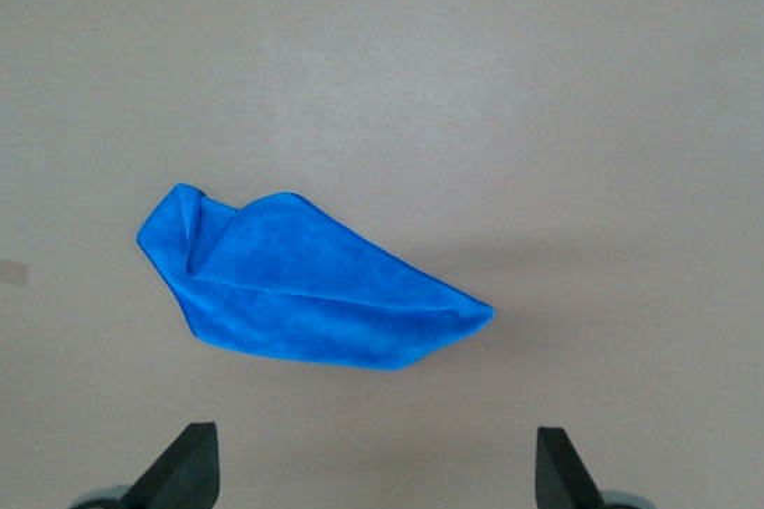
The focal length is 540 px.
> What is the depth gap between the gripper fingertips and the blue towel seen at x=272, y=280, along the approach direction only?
39 cm
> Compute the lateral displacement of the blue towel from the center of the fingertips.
13 cm left
